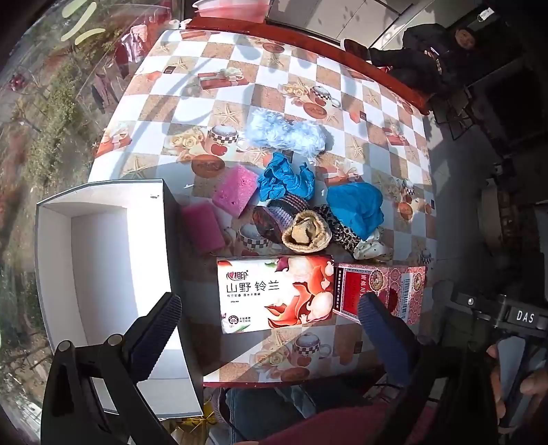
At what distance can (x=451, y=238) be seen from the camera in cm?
133.3

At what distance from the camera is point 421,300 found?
21.4 cm

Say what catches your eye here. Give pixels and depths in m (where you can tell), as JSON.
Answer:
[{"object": "dark patterned band", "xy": [275, 215]}, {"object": "tan knitted roll", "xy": [307, 231], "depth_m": 0.253}, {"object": "open white box", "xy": [101, 261], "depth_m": 0.239}, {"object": "tissue box", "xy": [275, 295], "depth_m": 0.245}]

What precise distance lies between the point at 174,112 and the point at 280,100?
0.656 feet

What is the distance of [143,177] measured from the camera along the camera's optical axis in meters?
0.280

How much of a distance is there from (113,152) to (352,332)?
53.4cm

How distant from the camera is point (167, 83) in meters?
0.306

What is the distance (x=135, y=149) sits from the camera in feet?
0.917

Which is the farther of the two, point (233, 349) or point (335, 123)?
point (335, 123)

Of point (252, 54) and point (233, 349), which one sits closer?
point (233, 349)

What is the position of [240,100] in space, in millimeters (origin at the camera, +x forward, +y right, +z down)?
(344, -60, -227)

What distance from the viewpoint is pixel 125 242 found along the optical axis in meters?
0.256

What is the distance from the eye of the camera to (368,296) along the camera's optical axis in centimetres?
9.8

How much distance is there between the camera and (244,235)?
0.313 m

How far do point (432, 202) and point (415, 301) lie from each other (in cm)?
39.4

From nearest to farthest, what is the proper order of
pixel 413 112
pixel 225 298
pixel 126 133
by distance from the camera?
pixel 225 298
pixel 126 133
pixel 413 112

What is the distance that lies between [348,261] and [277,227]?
0.535 ft

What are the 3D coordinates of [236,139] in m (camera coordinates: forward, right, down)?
(0.331, -0.062, -0.140)
